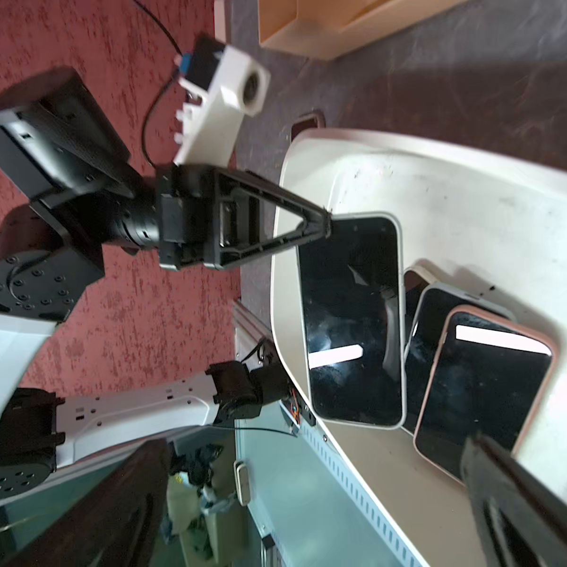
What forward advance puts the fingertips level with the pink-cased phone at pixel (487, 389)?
About 124 mm
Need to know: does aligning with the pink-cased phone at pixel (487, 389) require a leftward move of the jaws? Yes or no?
No
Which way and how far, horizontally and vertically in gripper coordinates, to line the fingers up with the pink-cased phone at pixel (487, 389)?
Right by 135 mm; down by 95 mm
